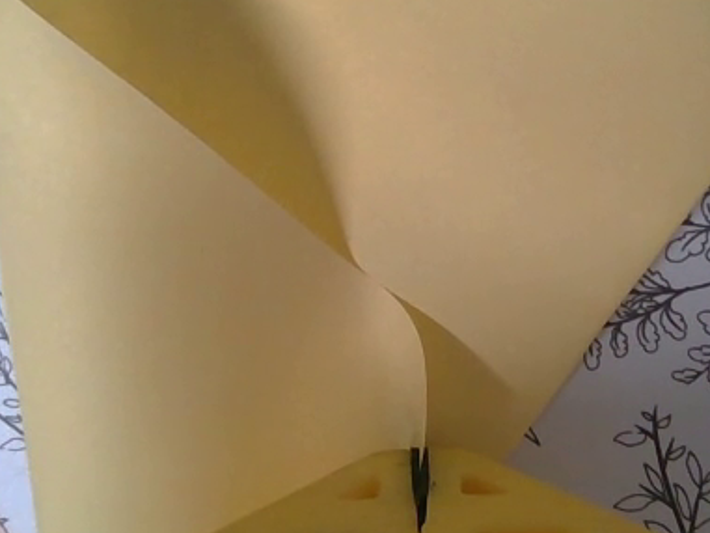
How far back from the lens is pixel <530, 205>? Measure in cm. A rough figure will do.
Approximately 9cm.

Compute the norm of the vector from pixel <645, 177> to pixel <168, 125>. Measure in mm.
My estimate is 62mm.

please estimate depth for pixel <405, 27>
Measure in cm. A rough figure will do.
Maybe 9cm.

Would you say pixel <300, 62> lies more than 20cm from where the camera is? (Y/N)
N

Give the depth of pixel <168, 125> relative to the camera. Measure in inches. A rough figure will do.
Approximately 4in.

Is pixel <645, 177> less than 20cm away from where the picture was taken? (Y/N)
Y

